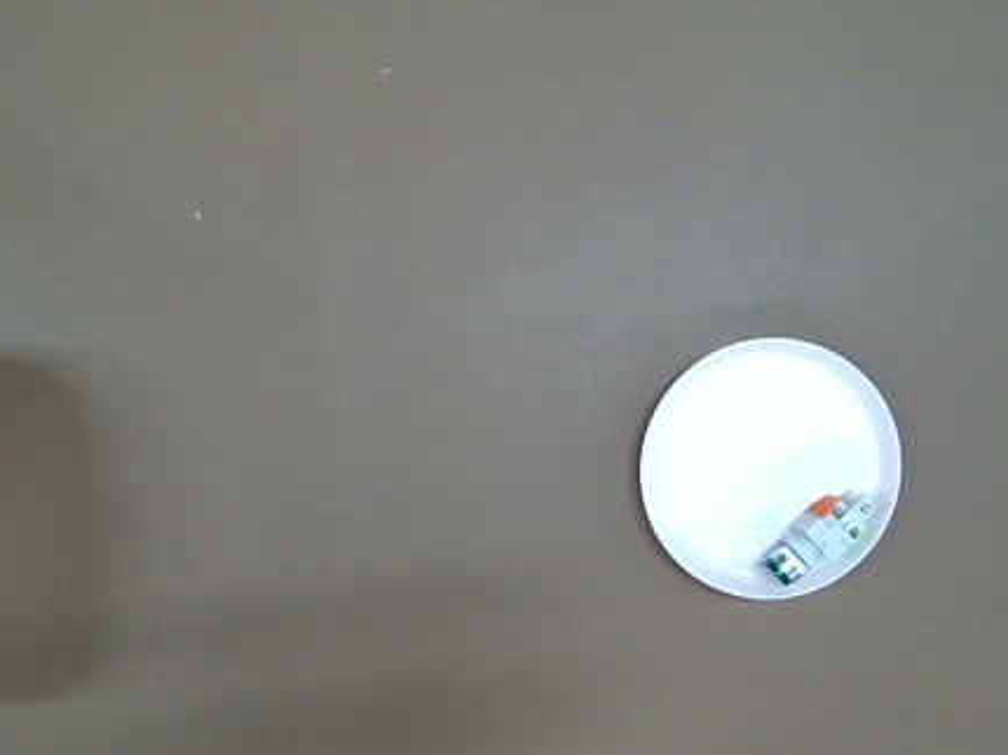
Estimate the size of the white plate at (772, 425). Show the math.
Physical size ≈ 18.4 cm
Opposite edges: (771, 338), (771, 599)
Size in the image = 599 − 338 = 261 px
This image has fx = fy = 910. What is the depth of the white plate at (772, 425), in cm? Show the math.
Depth = focal length × physical size ÷ size in the image = 910 × 18.4 ÷ 261 = 64.2 cm
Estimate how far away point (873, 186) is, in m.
0.635
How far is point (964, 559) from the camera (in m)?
0.660
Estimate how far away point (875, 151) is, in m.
0.633
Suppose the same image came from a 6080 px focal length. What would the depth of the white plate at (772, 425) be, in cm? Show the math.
Depth = focal length × physical size ÷ size in the image = 6080 × 18.4 ÷ 261 = 428.6 cm
